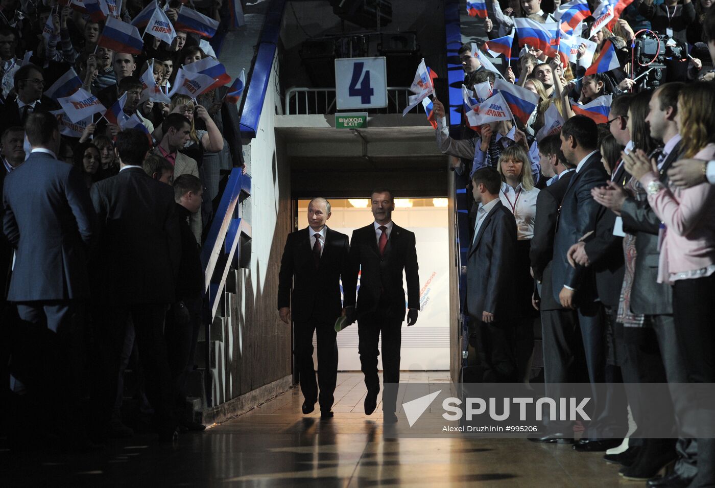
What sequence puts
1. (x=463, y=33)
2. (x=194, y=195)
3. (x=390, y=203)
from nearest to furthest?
(x=194, y=195) → (x=390, y=203) → (x=463, y=33)

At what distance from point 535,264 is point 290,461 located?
1713 millimetres

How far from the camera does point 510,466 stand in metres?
3.50

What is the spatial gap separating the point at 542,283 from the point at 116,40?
408 cm

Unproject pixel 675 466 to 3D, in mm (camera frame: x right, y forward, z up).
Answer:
(1136, 2852, -794)

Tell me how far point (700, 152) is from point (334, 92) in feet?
30.9

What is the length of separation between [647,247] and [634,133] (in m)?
0.53

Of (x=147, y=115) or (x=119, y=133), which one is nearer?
(x=119, y=133)

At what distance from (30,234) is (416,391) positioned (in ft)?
19.6

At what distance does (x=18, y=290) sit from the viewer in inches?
156

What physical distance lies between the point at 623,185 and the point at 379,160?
8661 mm

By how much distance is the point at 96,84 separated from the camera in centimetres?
697

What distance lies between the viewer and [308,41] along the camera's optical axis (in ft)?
37.2

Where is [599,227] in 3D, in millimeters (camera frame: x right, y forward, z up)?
(1173, 3871, 82)

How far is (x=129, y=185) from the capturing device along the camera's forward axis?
434 centimetres

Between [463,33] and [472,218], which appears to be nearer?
[472,218]

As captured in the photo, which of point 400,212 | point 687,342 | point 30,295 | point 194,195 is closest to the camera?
point 687,342

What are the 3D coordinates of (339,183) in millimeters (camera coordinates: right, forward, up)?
(-283, 12445, 947)

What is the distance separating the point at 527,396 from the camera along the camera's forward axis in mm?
5090

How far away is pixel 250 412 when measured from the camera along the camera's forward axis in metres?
7.15

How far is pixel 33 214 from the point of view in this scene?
396 centimetres

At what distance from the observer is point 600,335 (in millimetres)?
3967

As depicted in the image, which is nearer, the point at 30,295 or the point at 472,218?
the point at 30,295
